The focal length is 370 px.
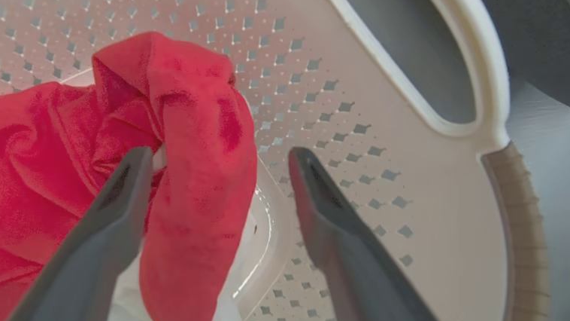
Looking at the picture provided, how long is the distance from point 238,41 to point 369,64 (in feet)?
0.232

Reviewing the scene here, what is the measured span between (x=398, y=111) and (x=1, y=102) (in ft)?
0.644

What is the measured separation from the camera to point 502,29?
11.65 inches

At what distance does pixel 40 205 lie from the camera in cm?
17.2

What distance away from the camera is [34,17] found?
0.503 ft

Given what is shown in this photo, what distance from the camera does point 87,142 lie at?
0.169 m

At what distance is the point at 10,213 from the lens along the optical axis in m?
0.168

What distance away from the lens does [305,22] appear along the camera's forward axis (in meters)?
0.157

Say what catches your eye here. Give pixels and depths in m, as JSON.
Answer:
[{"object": "clothing", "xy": [16, 189], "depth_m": 0.169}]

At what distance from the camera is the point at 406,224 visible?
17.0cm

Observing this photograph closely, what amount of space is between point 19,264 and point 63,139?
66mm

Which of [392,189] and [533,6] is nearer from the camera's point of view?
[392,189]

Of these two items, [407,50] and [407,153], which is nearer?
[407,153]

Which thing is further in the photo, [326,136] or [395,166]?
[326,136]

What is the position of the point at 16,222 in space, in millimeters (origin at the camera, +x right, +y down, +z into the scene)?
(-134, 32, 169)

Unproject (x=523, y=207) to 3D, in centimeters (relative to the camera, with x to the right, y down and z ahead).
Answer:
(7.9, 1.5, 13.4)

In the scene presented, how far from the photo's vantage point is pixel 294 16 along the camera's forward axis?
158 mm
